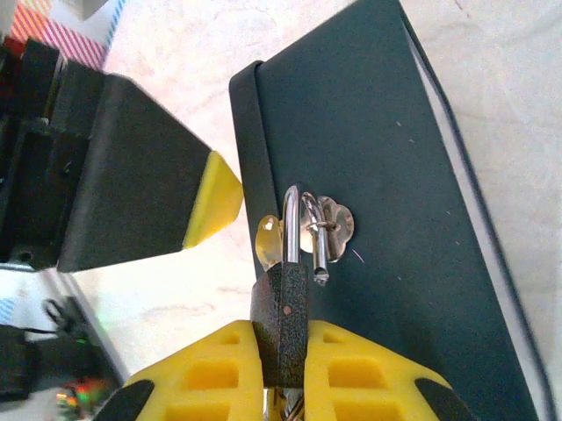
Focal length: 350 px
**At what distance from the camera does the spot at (x=40, y=14) appear?**
52.4 centimeters

**At what distance from the camera does the spot at (x=190, y=56) appear?**
40.5 centimeters

**At what distance from the camera does the spot at (x=298, y=296) appear?**
8.4 centimeters

**At what distance from the camera does the spot at (x=142, y=175) appear?**
10.4 centimeters

**At what distance from the camera does the spot at (x=159, y=277) appear?**
39.2 centimeters

